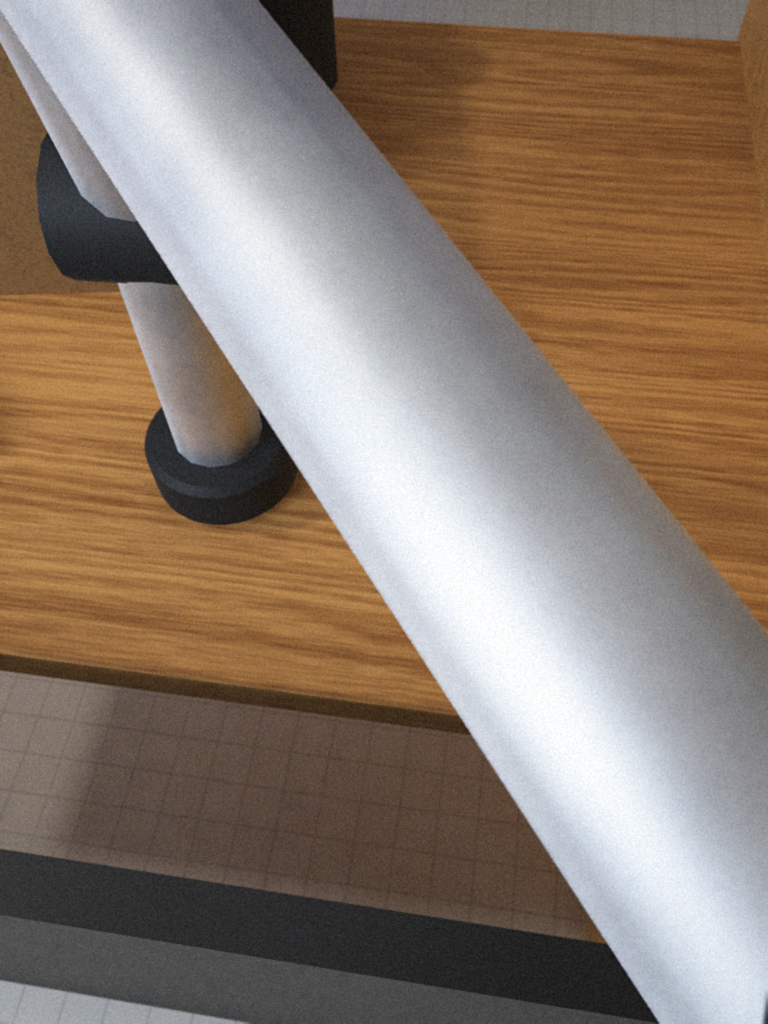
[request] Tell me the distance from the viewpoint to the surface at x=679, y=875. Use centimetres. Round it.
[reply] 12
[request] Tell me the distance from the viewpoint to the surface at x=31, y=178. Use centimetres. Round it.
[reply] 52
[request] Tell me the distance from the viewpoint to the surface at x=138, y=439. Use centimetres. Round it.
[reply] 53
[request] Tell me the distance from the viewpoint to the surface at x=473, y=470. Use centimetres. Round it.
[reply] 13
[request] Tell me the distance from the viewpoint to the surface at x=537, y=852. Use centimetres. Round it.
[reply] 103
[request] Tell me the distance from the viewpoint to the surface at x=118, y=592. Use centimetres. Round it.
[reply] 47
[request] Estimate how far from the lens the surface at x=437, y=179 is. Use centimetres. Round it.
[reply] 65
